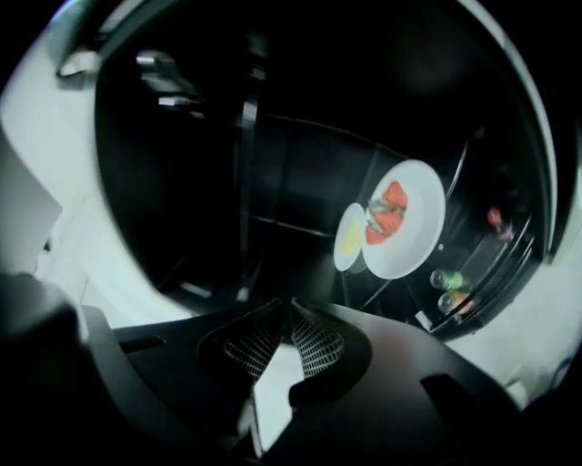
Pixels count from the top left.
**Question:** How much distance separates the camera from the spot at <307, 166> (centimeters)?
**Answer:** 31

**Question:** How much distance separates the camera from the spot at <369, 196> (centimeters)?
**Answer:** 31

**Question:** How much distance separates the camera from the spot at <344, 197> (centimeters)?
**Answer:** 33

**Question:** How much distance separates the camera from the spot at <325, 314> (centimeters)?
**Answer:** 7

